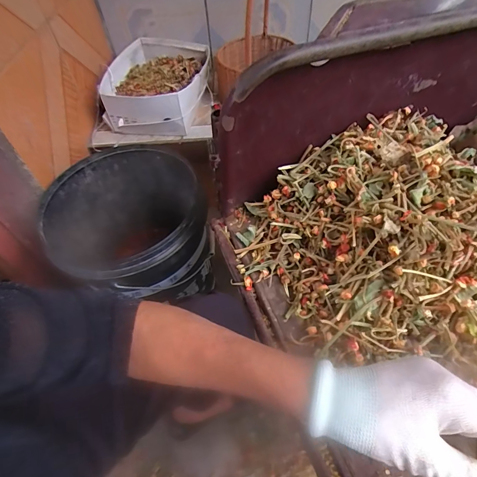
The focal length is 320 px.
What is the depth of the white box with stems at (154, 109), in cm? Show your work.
Edges: (98, 94), (211, 94)
True size ≈ 29.0 cm
Size in the image = 211 − 98 = 113 px
Depth = focal length × true size / size in the image = 320 × 29.0 / 113 = 82.1 cm
